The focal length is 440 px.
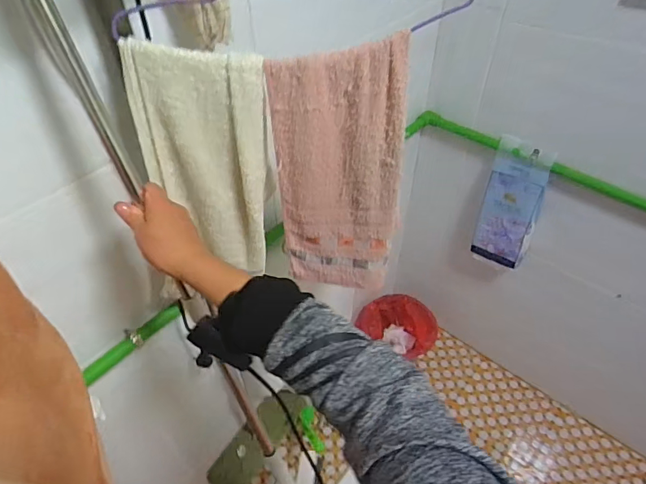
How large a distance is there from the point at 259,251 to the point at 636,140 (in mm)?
1228

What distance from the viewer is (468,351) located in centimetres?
162.1

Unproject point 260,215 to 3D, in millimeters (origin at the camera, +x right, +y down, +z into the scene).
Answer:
(-86, -37, 614)

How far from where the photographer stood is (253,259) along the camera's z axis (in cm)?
67.7

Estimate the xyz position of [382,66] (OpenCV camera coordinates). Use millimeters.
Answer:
(64, -189, 478)

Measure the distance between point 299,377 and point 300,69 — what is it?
32.2cm

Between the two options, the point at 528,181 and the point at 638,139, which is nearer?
the point at 528,181

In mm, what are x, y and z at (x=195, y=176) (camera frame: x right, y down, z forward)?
(-164, -84, 577)

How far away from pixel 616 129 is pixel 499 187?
1.664 feet

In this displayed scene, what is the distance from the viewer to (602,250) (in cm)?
131.5

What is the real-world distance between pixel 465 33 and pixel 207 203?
2.671 feet

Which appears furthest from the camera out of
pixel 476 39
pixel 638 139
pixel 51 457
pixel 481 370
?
pixel 481 370

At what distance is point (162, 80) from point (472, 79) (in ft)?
2.828

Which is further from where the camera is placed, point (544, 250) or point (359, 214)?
point (544, 250)

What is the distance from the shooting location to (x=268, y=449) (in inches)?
29.09

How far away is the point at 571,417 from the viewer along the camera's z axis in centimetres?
143.2

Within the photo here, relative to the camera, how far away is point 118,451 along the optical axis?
0.997 meters

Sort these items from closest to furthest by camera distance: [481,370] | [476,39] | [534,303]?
[476,39]
[534,303]
[481,370]

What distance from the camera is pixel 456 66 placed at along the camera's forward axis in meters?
1.114

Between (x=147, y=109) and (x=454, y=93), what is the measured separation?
87.5 centimetres

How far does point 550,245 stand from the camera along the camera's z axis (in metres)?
1.310

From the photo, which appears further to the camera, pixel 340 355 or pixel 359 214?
pixel 359 214

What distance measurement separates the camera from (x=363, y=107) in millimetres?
507
